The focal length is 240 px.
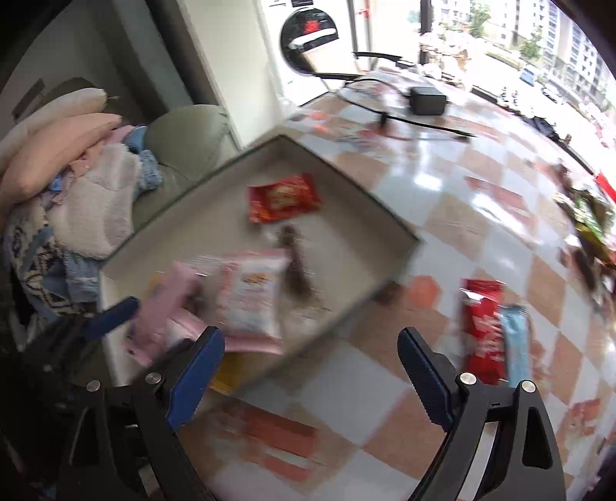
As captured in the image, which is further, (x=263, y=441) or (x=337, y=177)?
(x=337, y=177)

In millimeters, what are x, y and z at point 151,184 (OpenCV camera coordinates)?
(-374, -187, 447)

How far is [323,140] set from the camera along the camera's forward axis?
11.34 inches

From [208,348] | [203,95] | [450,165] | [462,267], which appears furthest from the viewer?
[203,95]

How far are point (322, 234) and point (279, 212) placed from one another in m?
0.05

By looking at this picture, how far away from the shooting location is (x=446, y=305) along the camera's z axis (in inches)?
6.82

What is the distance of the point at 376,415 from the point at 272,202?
0.683ft

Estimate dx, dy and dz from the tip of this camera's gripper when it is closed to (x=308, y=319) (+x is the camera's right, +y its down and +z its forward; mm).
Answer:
(-3, 8, 56)

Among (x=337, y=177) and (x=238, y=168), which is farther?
(x=238, y=168)

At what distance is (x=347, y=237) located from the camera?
21.2 cm

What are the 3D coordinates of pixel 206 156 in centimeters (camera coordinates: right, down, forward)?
(-26.8, -27.6, 52.7)

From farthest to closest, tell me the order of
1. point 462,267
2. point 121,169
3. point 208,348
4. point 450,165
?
point 121,169 > point 450,165 > point 462,267 > point 208,348

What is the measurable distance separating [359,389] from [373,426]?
0.03 metres

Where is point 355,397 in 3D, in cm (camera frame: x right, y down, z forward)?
(3.4, 9.9, 15.5)

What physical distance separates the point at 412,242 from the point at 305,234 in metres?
0.10

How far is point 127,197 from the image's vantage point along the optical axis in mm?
428

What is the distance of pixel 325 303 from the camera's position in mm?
189

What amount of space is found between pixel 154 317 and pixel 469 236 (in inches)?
11.51

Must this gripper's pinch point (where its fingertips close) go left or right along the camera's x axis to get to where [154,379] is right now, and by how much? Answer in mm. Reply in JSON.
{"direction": "left", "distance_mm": 56}

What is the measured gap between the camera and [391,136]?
0.914ft

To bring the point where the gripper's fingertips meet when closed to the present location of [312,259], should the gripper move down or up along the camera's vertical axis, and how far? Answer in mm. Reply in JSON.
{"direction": "up", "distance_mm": 40}

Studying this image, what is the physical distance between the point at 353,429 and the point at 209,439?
0.393 feet

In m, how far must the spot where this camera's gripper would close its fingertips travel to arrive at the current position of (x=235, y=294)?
0.07

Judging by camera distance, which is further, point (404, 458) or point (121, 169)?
point (121, 169)

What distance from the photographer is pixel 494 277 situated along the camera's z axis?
0.572 feet

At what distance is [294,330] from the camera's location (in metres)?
0.18

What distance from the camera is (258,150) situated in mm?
250
